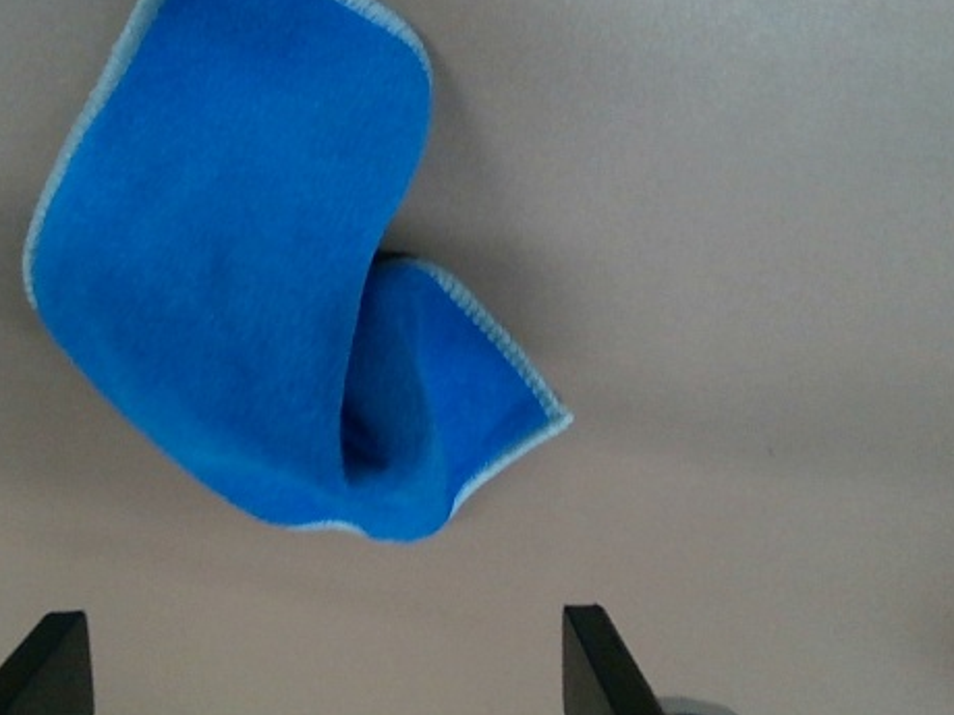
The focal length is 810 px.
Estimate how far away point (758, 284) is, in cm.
25.2
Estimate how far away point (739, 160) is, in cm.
23.5
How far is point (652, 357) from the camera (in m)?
0.268
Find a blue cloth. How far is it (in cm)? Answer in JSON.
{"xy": [332, 384], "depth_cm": 20.2}
